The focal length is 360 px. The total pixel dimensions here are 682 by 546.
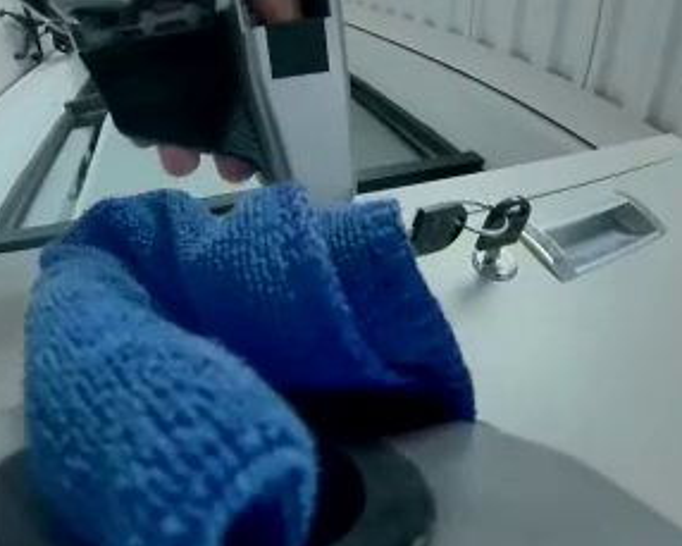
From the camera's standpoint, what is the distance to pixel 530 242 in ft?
0.603

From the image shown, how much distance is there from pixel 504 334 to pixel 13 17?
337.2cm

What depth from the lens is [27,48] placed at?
1747 mm

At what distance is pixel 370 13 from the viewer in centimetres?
235.7

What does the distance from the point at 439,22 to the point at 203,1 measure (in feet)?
7.506

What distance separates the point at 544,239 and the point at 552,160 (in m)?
0.095

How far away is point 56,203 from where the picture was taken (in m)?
1.421

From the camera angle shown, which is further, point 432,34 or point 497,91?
point 432,34

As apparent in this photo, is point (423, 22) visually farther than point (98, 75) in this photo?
Yes

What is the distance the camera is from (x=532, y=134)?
1280mm

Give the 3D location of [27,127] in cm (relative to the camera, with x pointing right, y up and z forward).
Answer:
(-194.6, 86.1, 156.3)

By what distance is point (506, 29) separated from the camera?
149.1 centimetres

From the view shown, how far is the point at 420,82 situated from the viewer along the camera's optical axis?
1.782 metres

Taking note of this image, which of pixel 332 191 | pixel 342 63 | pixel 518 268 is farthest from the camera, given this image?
pixel 518 268

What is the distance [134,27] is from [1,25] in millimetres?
3040

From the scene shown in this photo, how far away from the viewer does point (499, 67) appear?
1.497 metres

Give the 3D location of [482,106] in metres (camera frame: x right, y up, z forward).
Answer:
(0.632, 0.663, 1.457)
